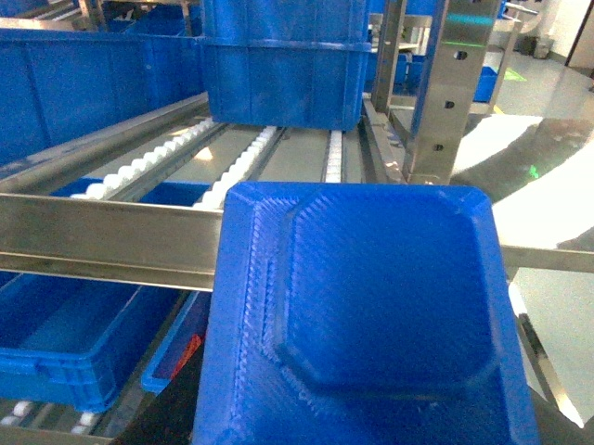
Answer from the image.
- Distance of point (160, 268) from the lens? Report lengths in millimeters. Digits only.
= 395
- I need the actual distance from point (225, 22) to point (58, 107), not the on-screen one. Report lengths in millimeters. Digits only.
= 351
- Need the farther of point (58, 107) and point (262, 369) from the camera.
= point (58, 107)
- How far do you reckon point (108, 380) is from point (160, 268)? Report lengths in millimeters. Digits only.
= 514
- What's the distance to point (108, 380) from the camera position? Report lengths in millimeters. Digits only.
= 759
